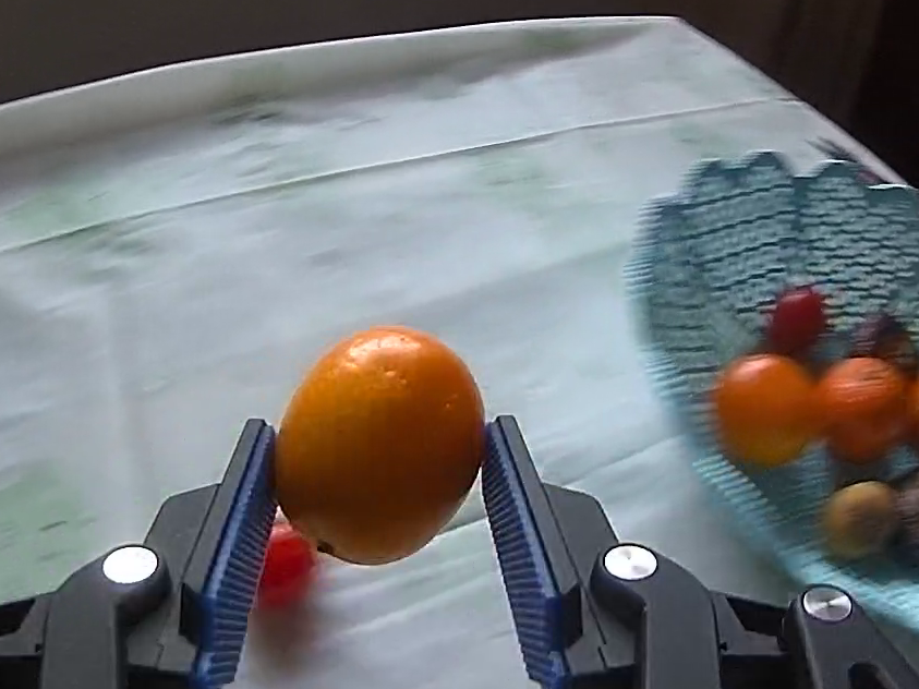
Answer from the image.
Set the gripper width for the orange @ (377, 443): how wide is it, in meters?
around 0.03 m
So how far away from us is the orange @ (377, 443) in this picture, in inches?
around 4 in
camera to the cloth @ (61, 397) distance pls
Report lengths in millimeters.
around 224 mm
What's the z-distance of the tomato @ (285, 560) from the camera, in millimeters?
around 165 mm
